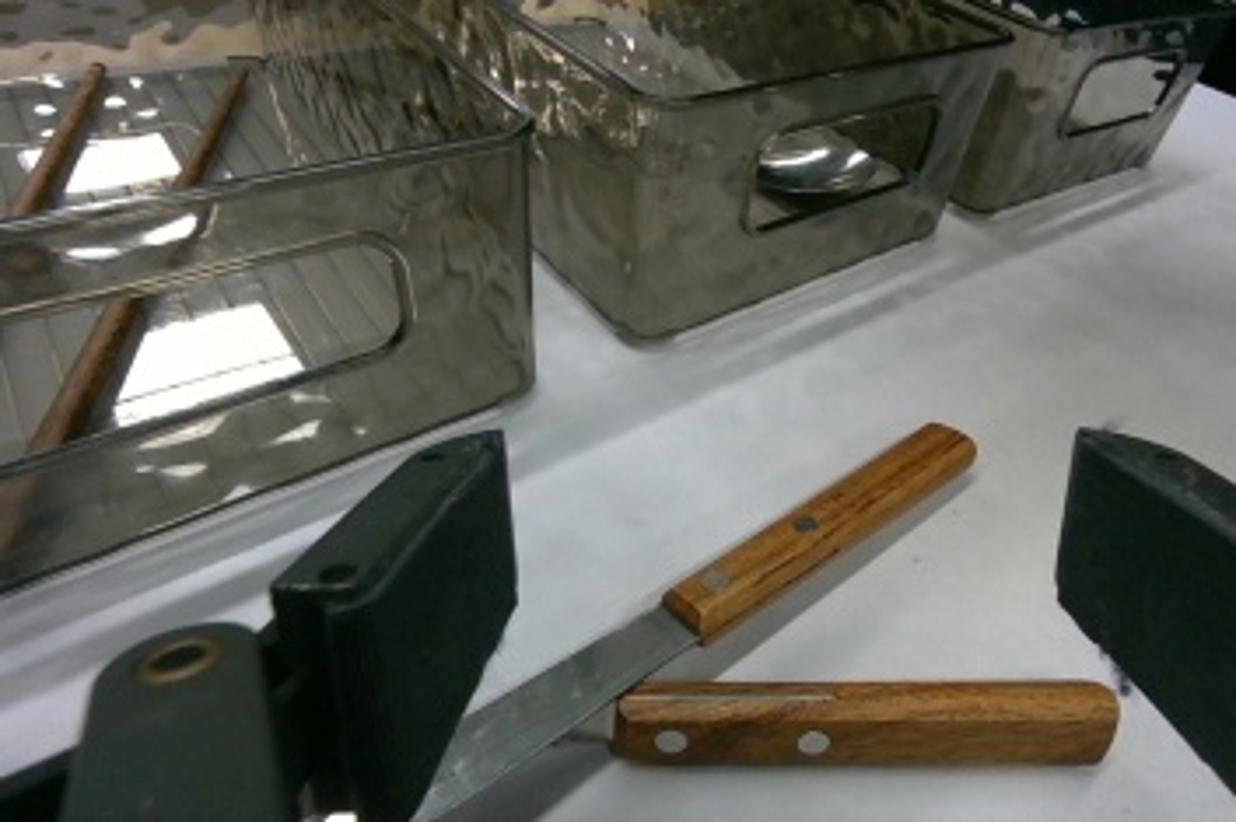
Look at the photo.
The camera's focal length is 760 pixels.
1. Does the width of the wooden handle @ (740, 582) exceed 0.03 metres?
No
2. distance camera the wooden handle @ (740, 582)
About 0.159 metres
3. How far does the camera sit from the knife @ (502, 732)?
About 0.132 metres
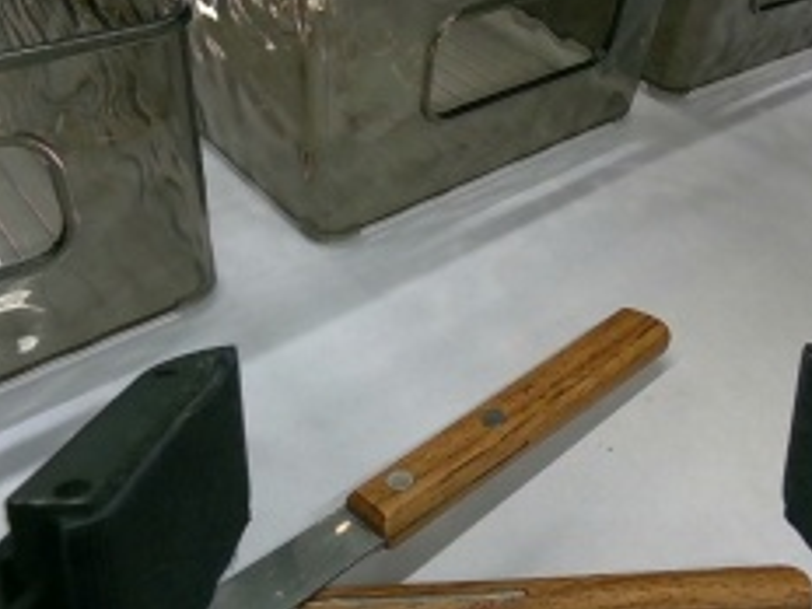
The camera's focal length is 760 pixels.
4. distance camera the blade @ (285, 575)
About 0.140 metres
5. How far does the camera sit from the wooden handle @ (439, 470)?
About 0.157 metres
